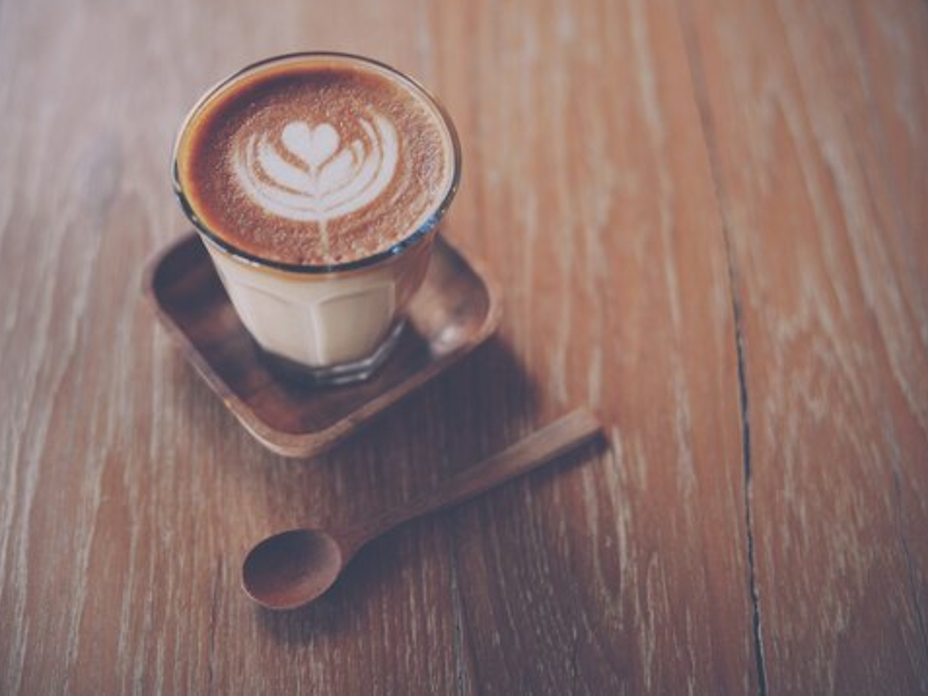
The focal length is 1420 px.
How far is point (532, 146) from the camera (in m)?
0.540
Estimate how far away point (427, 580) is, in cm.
45.5
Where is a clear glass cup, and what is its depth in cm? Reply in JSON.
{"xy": [323, 294], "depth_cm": 42.8}
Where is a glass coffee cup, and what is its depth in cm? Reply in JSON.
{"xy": [325, 197], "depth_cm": 44.0}
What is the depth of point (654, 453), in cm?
47.9
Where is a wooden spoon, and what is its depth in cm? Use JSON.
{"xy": [333, 549], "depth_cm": 45.1}
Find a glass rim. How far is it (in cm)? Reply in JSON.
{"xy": [339, 265], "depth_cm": 41.3}
